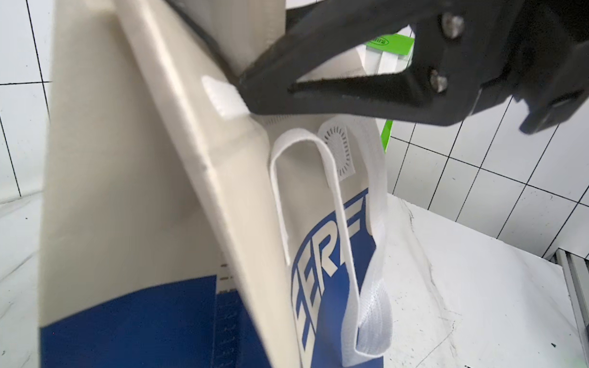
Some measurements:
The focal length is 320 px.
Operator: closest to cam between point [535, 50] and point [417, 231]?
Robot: point [535, 50]
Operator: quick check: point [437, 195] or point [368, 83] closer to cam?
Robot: point [368, 83]
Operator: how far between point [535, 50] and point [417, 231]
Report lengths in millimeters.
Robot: 489
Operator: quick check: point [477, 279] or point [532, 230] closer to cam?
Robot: point [477, 279]
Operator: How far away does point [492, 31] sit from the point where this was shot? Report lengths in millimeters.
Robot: 86
